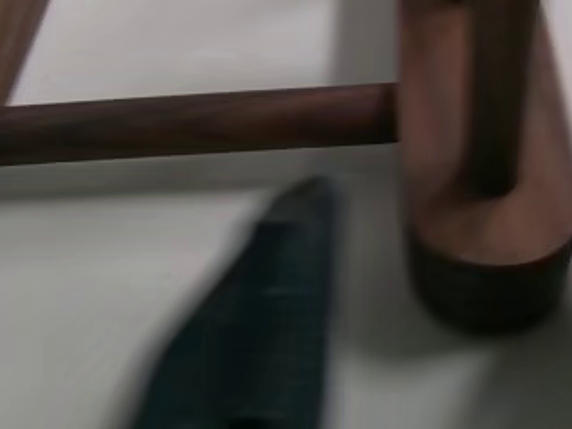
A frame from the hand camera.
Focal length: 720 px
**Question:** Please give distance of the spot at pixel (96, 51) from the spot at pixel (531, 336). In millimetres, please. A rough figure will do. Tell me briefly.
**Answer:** roughly 98 mm

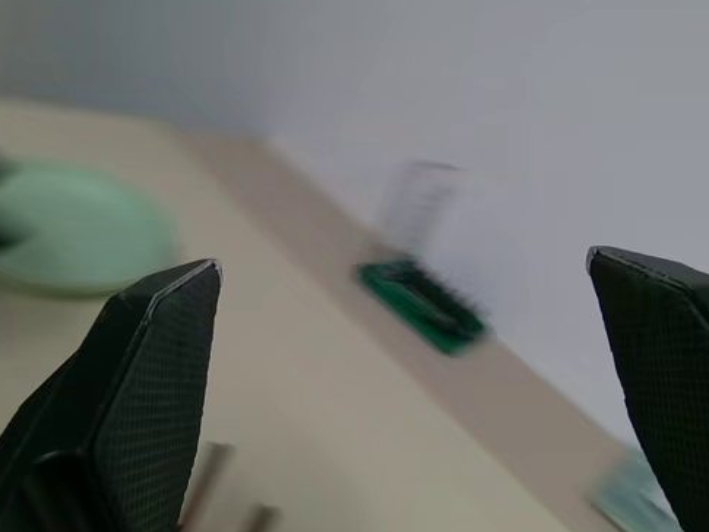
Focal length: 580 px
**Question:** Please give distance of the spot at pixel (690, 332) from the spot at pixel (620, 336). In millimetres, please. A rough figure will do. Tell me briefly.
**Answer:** roughly 19 mm

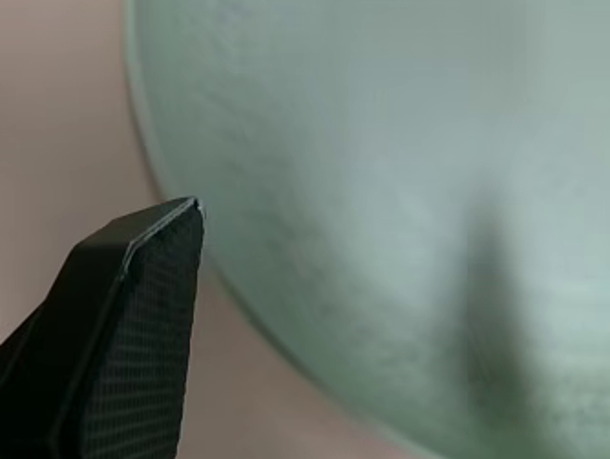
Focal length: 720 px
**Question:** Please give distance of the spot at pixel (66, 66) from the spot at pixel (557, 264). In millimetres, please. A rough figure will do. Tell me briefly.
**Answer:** roughly 98 mm

